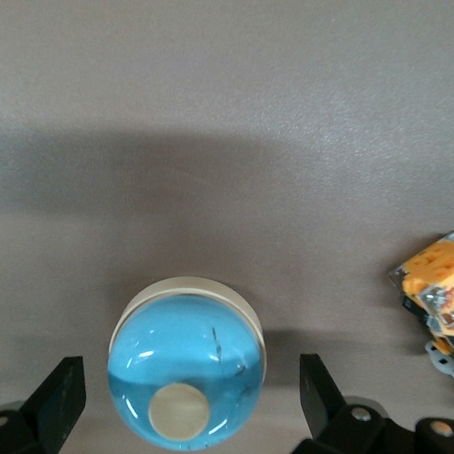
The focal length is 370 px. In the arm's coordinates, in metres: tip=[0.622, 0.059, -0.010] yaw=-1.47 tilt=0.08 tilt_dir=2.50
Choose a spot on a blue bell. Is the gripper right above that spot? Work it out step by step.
Blue bell: pixel (187, 364)
Spot straight below the gripper: (191, 361)
Offset right in the picture ~ 0.004 m
Offset up in the picture ~ 0.022 m
Picture right, in the arm's axes = (cos(yaw), sin(yaw)) = (cos(-1.47), sin(-1.47)) = (0.101, -0.995)
Picture up, in the arm's axes = (-sin(yaw), cos(yaw)) = (0.995, 0.101)
Move = offset right * picture right + offset up * picture up = 0.004 * (0.101, -0.995) + 0.022 * (0.995, 0.101) = (0.022, -0.002) m
Target = tip + move = (0.622, 0.059) + (0.022, -0.002) = (0.644, 0.057) m
Length of the move = sqrt(0.022**2 + (-0.002)**2) = 0.022 m
Lined up (within 0.02 m)? 0.022 >= 0.02, so no
